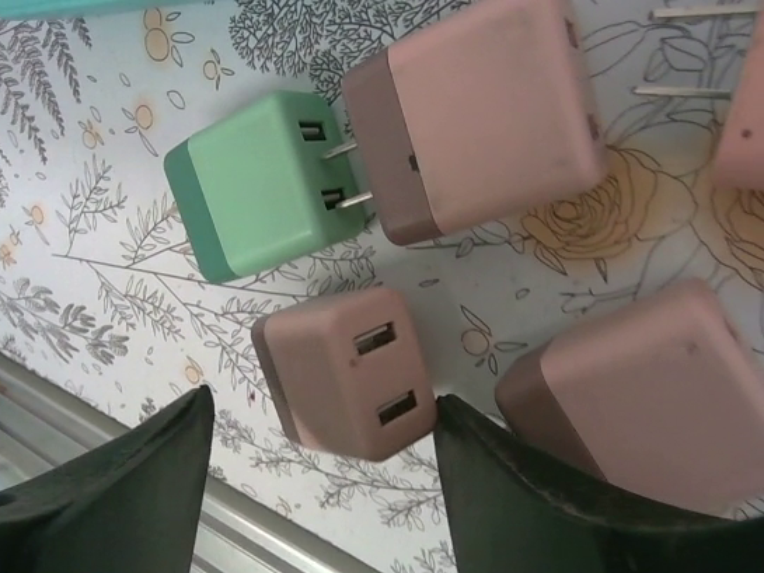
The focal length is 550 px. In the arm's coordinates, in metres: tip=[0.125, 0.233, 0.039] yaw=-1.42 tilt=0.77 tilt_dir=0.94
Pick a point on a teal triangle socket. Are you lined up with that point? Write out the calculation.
Teal triangle socket: pixel (257, 188)
Spot straight below the gripper: (322, 404)
Offset right in the picture ≈ -0.020 m
Offset up in the picture ≈ 0.056 m
Picture right, in the arm's axes = (cos(yaw), sin(yaw)) = (cos(-1.42), sin(-1.42)) = (0.150, -0.989)
Picture up, in the arm's axes = (-sin(yaw), cos(yaw)) = (0.989, 0.150)
Move = offset right * picture right + offset up * picture up = -0.020 * (0.150, -0.989) + 0.056 * (0.989, 0.150) = (0.052, 0.028) m
Goal = tip + move = (0.125, 0.233) + (0.052, 0.028) = (0.177, 0.261) m
Length of the move = sqrt(0.052^2 + 0.028^2) = 0.059 m
Lined up (within 0.02 m)? 0.059 >= 0.02, so no
